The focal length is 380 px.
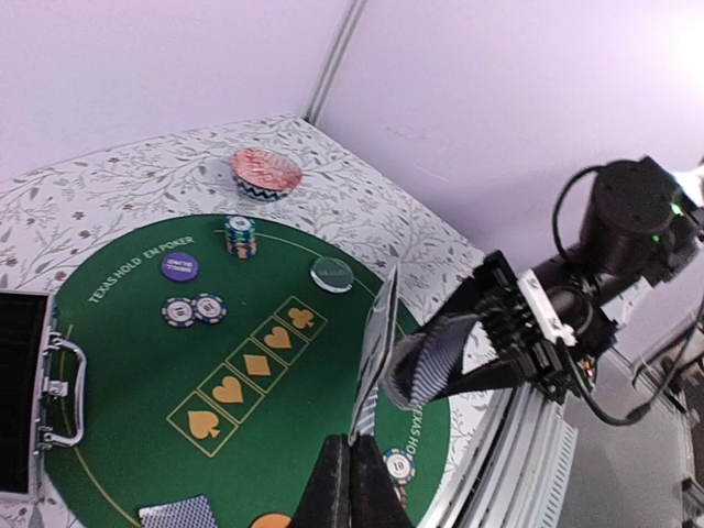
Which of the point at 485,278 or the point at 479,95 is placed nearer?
the point at 485,278

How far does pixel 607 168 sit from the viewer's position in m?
0.194

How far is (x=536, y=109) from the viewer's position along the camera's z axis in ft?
2.101

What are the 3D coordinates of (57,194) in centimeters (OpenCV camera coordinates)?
(-41.7, -9.4, 42.0)

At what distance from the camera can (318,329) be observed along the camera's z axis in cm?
45.0

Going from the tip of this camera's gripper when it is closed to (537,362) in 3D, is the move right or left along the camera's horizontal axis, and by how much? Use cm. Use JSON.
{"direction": "right", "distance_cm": 13.1}

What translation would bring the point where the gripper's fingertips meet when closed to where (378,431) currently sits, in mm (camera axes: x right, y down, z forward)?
(32, 136, 285)

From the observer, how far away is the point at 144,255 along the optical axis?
16.41 inches

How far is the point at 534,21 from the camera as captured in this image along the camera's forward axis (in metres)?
0.565

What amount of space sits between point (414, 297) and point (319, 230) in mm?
182

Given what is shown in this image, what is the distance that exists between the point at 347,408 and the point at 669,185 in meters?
0.361

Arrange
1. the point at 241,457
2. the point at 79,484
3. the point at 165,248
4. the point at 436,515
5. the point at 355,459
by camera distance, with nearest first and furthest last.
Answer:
the point at 355,459, the point at 79,484, the point at 241,457, the point at 436,515, the point at 165,248

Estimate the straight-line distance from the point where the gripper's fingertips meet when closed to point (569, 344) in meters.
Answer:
0.157

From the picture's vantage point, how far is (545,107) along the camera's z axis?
2.061 ft

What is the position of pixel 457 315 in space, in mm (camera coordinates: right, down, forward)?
(73, 38, 245)

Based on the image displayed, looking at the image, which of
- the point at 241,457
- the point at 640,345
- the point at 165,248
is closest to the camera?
the point at 241,457

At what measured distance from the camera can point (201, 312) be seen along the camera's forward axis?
0.394m

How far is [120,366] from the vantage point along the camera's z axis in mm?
312

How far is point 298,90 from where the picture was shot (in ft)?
2.761

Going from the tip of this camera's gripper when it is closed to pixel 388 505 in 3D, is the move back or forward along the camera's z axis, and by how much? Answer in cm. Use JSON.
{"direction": "back", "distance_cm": 3.4}

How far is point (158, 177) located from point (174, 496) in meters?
0.460

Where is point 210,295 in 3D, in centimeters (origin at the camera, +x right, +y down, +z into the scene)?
(-16.1, 4.2, 41.6)

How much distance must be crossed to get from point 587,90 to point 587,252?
548mm

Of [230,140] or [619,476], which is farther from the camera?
[230,140]

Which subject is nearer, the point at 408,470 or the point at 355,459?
the point at 355,459

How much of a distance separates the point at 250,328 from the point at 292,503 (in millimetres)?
198

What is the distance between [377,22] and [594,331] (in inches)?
30.42
